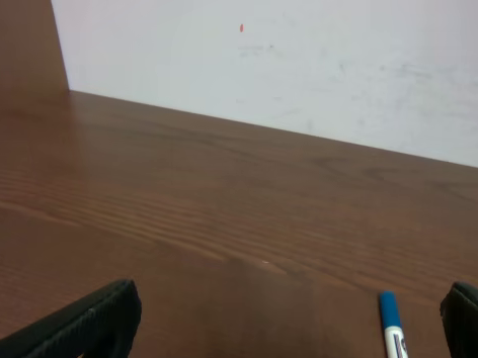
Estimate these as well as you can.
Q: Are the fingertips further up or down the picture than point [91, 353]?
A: The fingertips are further up in the picture.
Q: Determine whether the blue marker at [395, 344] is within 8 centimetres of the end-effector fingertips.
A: No
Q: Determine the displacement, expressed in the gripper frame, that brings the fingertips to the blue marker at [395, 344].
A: It's 84 millimetres to the right, 155 millimetres down and 104 millimetres forward.
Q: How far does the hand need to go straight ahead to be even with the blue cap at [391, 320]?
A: About 127 millimetres, forward only.
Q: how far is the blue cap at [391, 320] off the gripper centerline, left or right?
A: It comes to 87 millimetres to the right.
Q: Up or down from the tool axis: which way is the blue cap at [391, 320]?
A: For pointing at the blue cap at [391, 320], the required vertical shift in the gripper frame is down.
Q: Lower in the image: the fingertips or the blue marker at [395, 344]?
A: The blue marker at [395, 344] is lower in the image.
